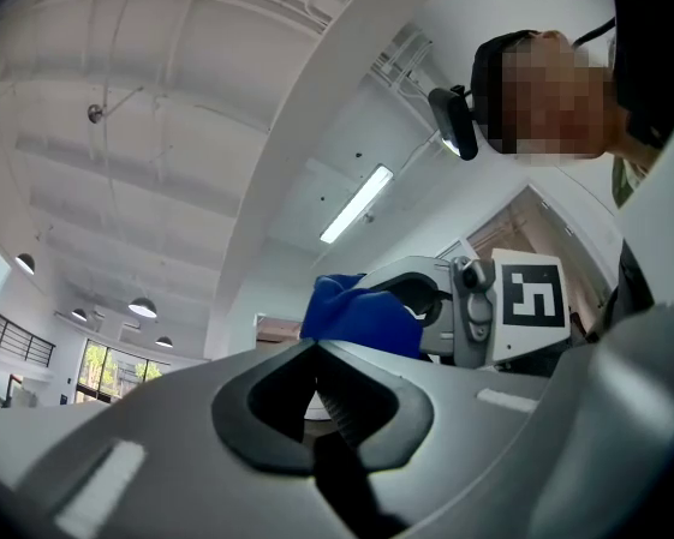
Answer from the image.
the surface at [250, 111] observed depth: 57 in.
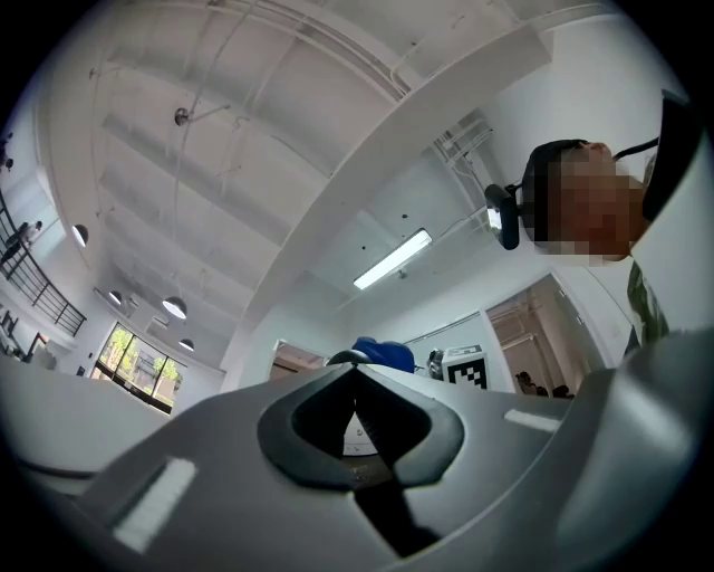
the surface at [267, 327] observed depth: 99 in.
